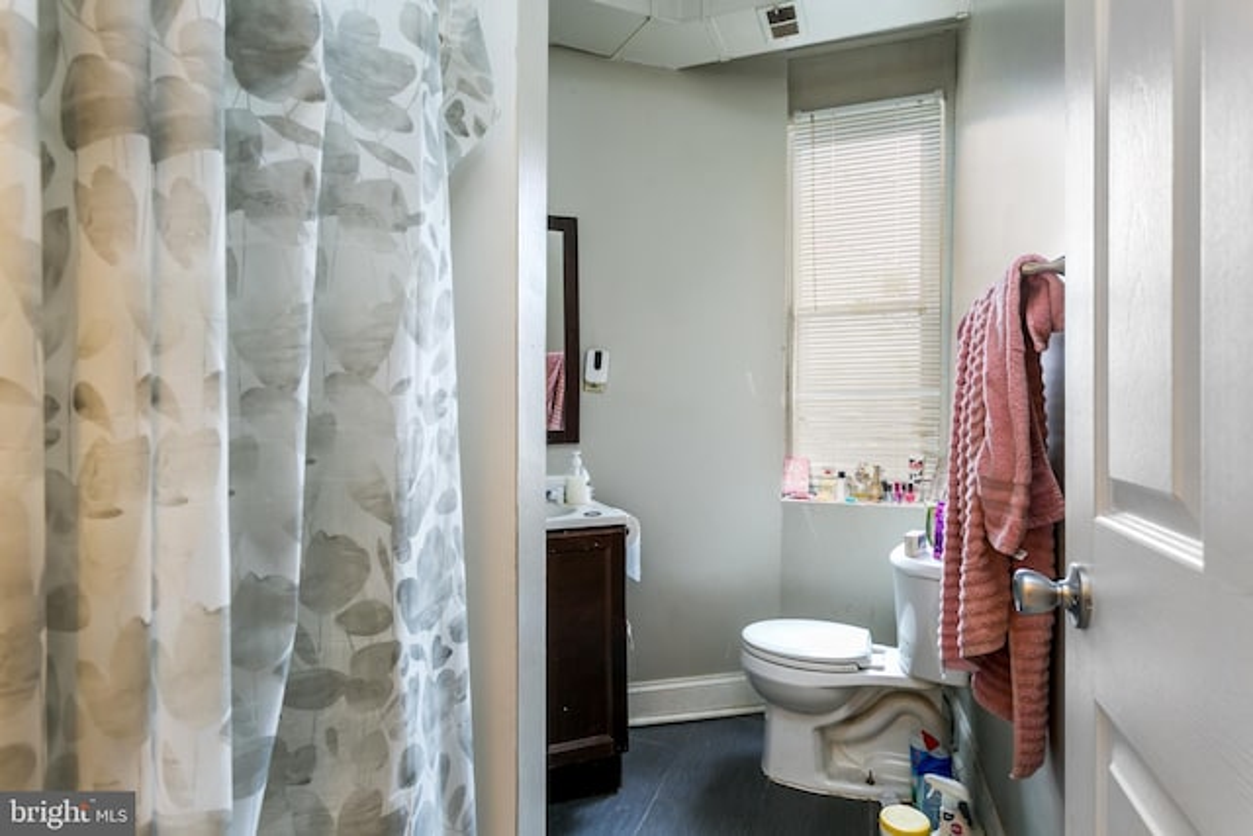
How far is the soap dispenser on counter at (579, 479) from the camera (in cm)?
235.7
